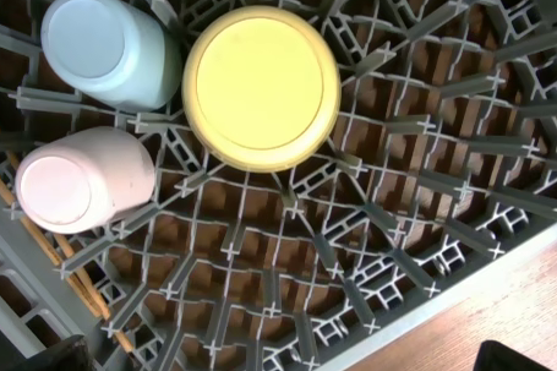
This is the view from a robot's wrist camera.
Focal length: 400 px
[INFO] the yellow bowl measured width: 0.103 meters
